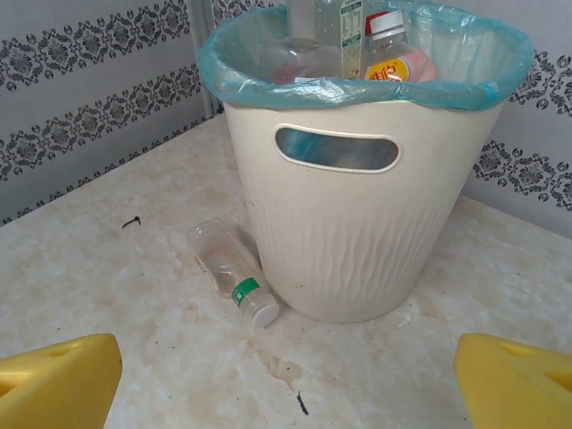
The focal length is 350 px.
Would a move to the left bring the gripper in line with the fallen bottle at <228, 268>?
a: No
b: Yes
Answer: b
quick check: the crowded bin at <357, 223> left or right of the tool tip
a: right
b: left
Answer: a
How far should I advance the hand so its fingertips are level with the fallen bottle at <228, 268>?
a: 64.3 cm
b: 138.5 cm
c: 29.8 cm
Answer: c
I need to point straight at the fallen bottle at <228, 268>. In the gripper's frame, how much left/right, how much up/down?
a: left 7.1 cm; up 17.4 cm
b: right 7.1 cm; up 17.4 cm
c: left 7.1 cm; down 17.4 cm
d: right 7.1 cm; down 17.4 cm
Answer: c
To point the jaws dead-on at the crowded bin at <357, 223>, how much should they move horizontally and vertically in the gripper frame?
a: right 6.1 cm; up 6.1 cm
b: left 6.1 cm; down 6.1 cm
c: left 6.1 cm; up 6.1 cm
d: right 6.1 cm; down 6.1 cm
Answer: d
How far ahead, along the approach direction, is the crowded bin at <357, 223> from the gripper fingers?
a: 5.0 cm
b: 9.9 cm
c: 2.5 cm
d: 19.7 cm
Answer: d
